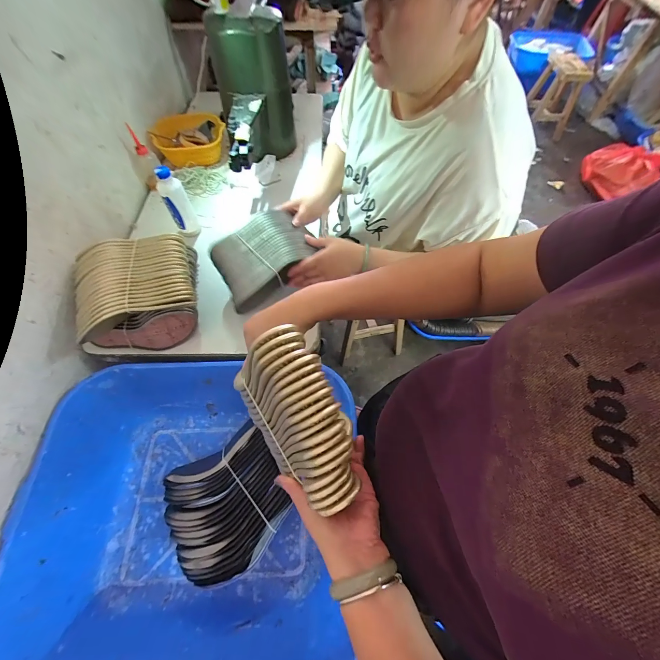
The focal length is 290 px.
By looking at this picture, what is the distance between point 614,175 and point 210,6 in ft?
7.96

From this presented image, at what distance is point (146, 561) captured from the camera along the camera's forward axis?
1.957ft

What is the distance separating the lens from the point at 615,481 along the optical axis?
136 millimetres

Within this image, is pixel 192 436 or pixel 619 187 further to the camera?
pixel 619 187

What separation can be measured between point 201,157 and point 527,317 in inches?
41.78

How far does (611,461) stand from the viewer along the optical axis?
0.14 m

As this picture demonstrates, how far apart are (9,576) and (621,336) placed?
839mm

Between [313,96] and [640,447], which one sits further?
[313,96]

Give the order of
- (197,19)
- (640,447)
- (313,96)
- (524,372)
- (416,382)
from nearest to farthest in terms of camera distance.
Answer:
(640,447) → (524,372) → (416,382) → (197,19) → (313,96)

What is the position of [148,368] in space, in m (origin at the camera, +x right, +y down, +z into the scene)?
(-0.385, 0.082, 0.613)

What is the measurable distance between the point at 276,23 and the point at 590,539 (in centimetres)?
111.7

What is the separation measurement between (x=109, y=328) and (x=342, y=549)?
60.4cm

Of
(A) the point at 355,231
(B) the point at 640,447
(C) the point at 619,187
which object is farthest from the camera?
(C) the point at 619,187

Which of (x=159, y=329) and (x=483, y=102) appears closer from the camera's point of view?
(x=483, y=102)

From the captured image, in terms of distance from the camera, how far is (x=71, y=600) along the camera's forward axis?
0.51 m

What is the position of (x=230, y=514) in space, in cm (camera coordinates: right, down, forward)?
(-19.8, 36.9, 57.6)

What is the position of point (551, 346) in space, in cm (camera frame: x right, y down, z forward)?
(13.5, 1.0, 17.6)

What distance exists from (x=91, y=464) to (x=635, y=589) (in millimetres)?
814

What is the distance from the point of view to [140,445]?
0.69 metres

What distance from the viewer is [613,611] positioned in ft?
0.37

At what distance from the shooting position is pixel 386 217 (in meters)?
0.60

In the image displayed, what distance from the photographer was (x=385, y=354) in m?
1.47

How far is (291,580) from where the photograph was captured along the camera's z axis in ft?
1.93
